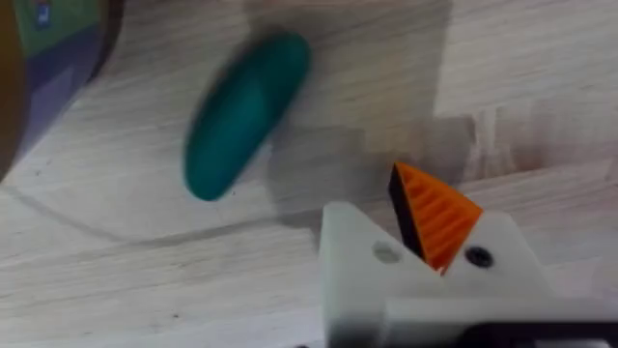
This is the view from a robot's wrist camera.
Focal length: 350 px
3D dist point (235, 312) to the vegetable at (246, 114): 0.154 m
point (215, 35) z-depth: 0.161 m
point (483, 116) depth estimate: 0.188 m
